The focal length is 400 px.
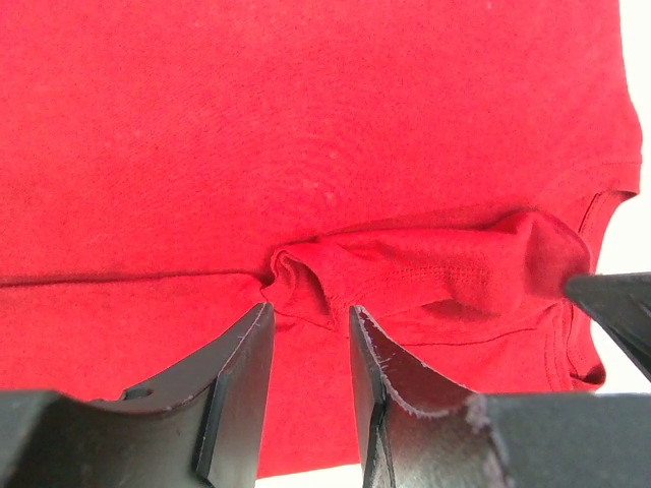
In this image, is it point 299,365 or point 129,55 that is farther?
point 299,365

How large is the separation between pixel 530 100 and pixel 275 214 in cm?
17.8

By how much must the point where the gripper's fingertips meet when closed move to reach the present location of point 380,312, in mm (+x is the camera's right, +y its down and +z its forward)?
(36, 13, 79)

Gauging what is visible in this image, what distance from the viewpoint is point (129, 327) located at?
204 millimetres

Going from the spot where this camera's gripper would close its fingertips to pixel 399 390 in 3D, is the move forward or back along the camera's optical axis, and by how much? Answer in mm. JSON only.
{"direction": "back", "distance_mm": 76}

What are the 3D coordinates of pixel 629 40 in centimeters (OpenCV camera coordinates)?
(19.8, -13.8, 26.2)

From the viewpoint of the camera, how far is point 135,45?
7.07 inches

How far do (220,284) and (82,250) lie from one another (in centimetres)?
6.7

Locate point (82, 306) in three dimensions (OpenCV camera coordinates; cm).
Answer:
(-12.4, 2.9, 19.5)

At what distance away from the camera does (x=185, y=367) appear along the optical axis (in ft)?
0.29

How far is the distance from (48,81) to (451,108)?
206mm

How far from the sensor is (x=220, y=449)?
0.07 meters

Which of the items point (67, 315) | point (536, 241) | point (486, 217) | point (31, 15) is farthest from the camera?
point (486, 217)

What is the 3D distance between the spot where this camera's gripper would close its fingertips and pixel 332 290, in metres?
0.06

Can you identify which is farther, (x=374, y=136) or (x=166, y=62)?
(x=374, y=136)

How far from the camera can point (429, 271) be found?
0.23 metres

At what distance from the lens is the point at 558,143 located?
26.4 cm

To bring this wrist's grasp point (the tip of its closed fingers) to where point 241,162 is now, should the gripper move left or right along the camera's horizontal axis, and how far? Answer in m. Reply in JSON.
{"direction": "left", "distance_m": 0.039}

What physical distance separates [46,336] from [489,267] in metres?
0.23

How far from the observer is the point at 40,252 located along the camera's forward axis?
186mm

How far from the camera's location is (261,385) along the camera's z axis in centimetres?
11.9

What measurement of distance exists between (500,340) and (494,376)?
0.095 ft

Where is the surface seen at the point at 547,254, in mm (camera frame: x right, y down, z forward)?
(129, 4, 235)

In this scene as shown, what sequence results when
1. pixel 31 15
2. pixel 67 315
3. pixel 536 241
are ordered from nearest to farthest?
1. pixel 31 15
2. pixel 67 315
3. pixel 536 241

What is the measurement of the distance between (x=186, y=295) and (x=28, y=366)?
0.08 metres

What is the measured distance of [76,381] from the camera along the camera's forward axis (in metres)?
0.20

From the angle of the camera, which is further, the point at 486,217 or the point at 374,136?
the point at 486,217
